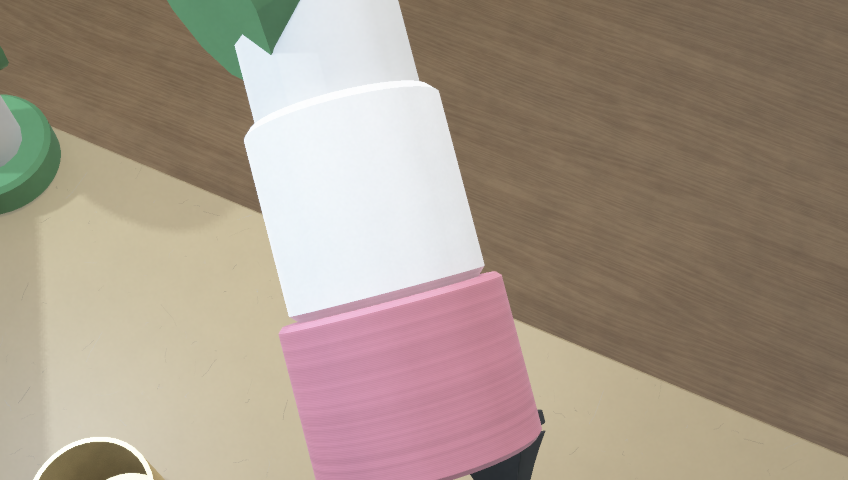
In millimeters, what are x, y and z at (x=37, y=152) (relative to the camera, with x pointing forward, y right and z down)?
(756, -322, -73)

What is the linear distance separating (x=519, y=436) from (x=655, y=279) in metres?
1.192

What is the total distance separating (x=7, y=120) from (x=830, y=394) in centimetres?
118.4

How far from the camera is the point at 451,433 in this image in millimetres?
288

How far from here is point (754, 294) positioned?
1.436 meters

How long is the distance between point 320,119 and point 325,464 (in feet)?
0.376

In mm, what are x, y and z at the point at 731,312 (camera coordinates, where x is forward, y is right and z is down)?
(1420, 482, 114)

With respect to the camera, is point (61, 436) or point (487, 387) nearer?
point (487, 387)

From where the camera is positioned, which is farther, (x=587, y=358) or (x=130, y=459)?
(x=587, y=358)

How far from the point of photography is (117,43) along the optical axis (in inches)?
64.37

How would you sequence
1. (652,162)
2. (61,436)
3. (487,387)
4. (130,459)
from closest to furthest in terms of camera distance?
(487,387) → (130,459) → (61,436) → (652,162)

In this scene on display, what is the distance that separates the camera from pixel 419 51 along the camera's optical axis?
5.405ft

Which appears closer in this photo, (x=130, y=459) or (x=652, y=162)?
(x=130, y=459)

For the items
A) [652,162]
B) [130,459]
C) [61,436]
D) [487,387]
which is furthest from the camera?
[652,162]

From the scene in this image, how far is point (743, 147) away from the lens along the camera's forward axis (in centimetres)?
156.9

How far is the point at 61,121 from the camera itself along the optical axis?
1551mm

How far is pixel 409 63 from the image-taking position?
0.320 metres

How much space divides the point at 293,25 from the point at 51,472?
415 millimetres

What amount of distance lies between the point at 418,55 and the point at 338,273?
54.79 inches

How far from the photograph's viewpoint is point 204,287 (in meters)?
0.741

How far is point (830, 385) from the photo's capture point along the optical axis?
1.368 meters

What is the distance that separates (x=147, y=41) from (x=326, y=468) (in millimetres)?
1481

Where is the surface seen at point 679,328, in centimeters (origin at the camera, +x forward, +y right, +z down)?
(140.5, 39.6, 13.7)
